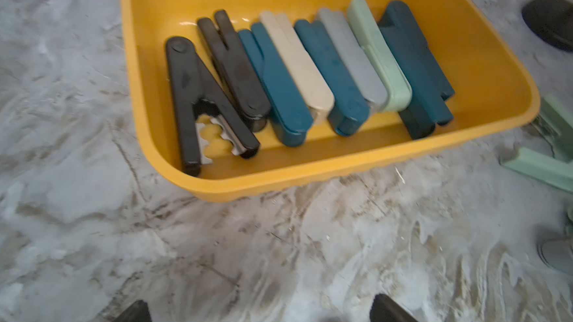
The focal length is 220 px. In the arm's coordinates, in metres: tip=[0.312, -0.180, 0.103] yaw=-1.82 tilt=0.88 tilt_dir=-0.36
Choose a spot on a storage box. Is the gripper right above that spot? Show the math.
Storage box: at (495, 101)
Where the gripper would land: (240, 299)
Offset right in the image ≈ 0.252 m
Offset up in the image ≈ 0.170 m
Image right, in the arm's axes = (cos(yaw), sin(yaw)) = (cos(-1.82), sin(-1.82)) = (-0.247, -0.969)
Image up, in the arm's axes = (-sin(yaw), cos(yaw)) = (0.969, -0.247)
Move = offset right × image right + offset up × image up = 0.252 × (-0.247, -0.969) + 0.170 × (0.969, -0.247) = (0.102, -0.286) m
Target = tip + move = (0.312, -0.180) + (0.102, -0.286) = (0.414, -0.466) m
Distance to move = √(0.102² + (-0.286)²) = 0.304 m
Lined up (within 0.02 m)? 0.304 ≥ 0.02, so no
